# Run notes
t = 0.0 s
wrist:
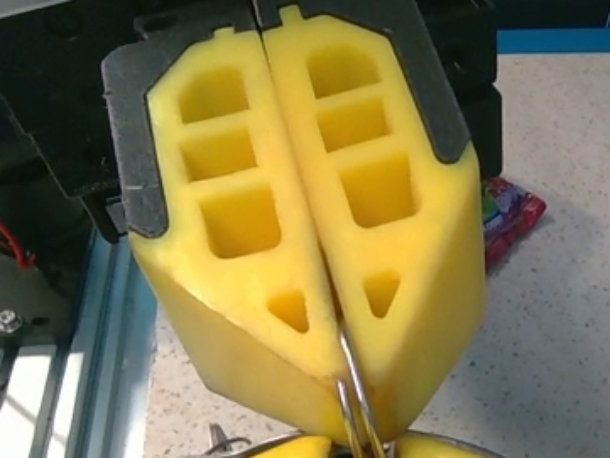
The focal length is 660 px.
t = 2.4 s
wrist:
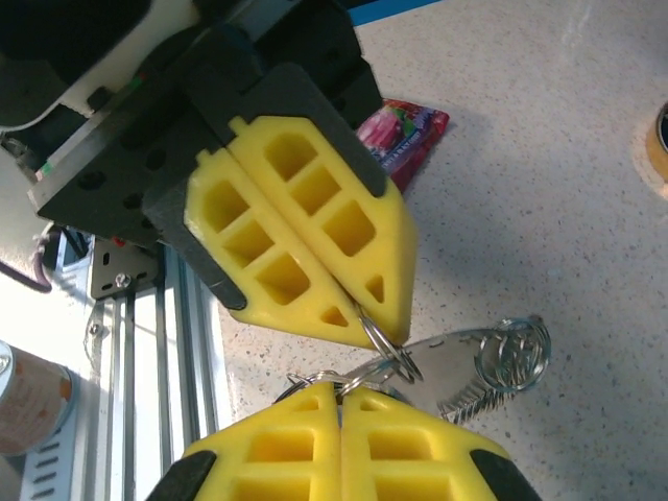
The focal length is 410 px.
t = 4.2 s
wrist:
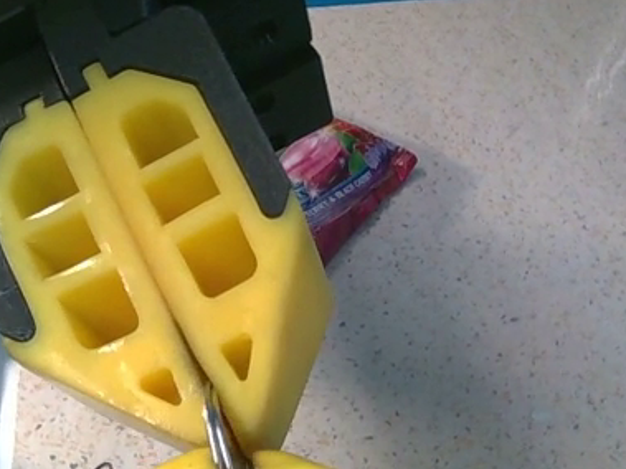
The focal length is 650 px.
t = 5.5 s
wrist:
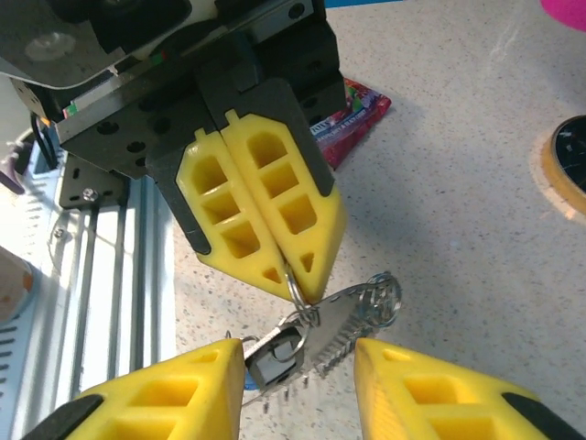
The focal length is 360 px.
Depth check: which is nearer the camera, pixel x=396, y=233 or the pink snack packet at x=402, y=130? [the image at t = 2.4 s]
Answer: pixel x=396, y=233
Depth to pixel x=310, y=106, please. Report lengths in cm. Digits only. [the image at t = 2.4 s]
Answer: 9.9
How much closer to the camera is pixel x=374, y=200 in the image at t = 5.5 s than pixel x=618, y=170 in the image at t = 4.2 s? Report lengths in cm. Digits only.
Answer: 12.4
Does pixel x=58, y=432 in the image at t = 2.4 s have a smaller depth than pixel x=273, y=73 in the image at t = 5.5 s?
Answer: no
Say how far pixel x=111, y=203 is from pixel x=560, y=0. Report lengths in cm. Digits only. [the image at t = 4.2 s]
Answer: 70.7
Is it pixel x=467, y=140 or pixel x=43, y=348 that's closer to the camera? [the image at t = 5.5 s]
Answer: pixel x=43, y=348
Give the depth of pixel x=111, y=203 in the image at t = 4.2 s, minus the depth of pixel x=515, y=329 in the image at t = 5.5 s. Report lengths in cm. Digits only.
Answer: -21.9
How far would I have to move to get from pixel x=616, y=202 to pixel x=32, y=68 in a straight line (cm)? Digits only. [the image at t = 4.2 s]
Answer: 46.4
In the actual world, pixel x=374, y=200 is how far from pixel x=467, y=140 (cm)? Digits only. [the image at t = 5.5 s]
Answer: 15.3
